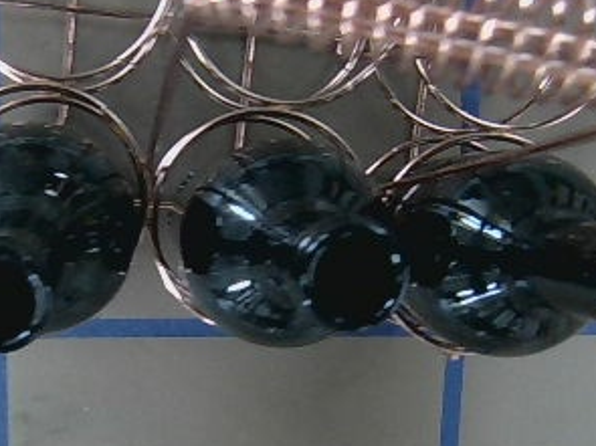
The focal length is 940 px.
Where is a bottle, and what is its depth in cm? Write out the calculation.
Pixel: (524, 257)
Opposite edges: (544, 157), (565, 337)
Size in the image = sqrt((565 - 544)^2 + (337 - 157)^2) = 181 px
Actual size: about 6.0 cm
Depth = focal length * actual size / size in the image = 940 * 6.0 / 181 = 31.2 cm
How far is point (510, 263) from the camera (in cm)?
29.9
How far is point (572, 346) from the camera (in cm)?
49.4
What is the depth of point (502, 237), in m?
0.304
